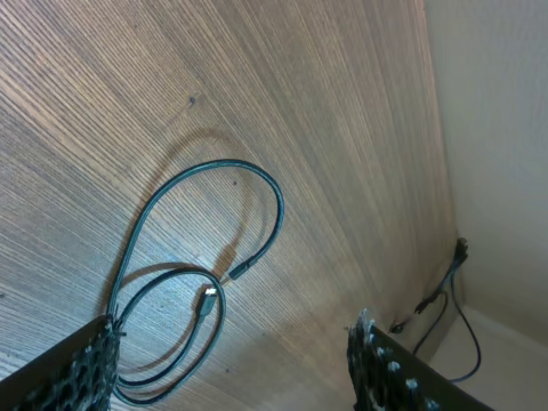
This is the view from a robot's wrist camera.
What is the Euclidean distance between the spot at pixel (x=191, y=258) and the spot at pixel (x=155, y=226) in metres? Tell me briefly. Answer: It's about 0.050 meters.
Along the viewing direction, how far away is the spot at pixel (x=502, y=37) in metres? Tell me briefly. Answer: Roughly 0.415 meters.
which of the spot at pixel (x=74, y=112) and the spot at pixel (x=267, y=378) does the camera see from farther away
Tell me briefly. Answer: The spot at pixel (x=267, y=378) is the farther one.
What depth does the camera see the spot at pixel (x=297, y=120) at in metres? Tell me briefly. Answer: Approximately 0.349 meters.
Estimate the real-world distance between the spot at pixel (x=151, y=226) and the spot at pixel (x=297, y=120). [metres] Tell me briefly. Answer: approx 0.166 meters
Any idea how far the spot at pixel (x=502, y=37) is from the spot at pixel (x=74, y=112) in metres? Tell me briefly. Answer: I get 0.433 meters.
